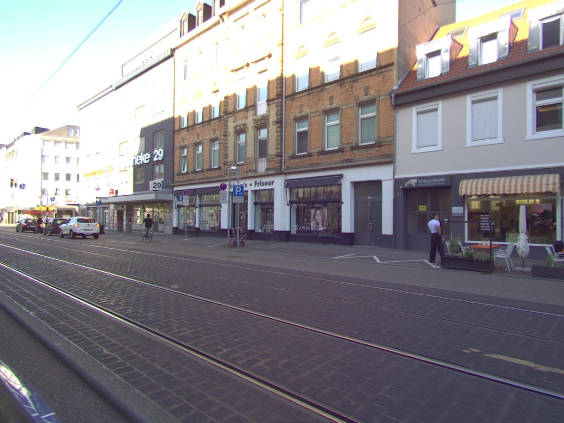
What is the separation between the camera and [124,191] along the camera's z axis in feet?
127

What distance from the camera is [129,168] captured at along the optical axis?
3785 centimetres

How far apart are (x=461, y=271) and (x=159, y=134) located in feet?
98.8

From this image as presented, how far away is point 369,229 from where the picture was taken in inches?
719

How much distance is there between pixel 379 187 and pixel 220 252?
857 centimetres

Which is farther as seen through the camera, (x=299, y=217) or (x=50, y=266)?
(x=299, y=217)

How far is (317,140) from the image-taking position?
20331 millimetres

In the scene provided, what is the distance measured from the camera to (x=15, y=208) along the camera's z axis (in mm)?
80437

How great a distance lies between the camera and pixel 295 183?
21.2 metres

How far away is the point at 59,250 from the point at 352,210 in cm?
1380

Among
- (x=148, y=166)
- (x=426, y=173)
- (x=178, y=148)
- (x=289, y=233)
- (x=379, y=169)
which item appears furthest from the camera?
(x=148, y=166)

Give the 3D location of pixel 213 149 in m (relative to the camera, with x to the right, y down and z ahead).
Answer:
(-5.40, -4.75, 27.95)

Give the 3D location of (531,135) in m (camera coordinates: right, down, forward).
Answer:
(9.55, -2.84, 13.03)

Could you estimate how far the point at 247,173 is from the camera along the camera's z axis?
79.8ft

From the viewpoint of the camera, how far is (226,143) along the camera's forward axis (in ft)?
85.4

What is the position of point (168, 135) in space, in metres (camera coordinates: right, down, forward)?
(-10.11, -6.65, 32.03)

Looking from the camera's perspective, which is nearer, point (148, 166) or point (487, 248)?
point (487, 248)

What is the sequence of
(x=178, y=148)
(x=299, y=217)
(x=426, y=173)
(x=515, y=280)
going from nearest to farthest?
(x=515, y=280), (x=426, y=173), (x=299, y=217), (x=178, y=148)

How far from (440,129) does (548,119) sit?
6.27m

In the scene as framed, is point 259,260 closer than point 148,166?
Yes

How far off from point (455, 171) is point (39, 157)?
76281 millimetres

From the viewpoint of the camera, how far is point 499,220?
18379 mm

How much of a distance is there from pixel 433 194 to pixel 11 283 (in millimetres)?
18929
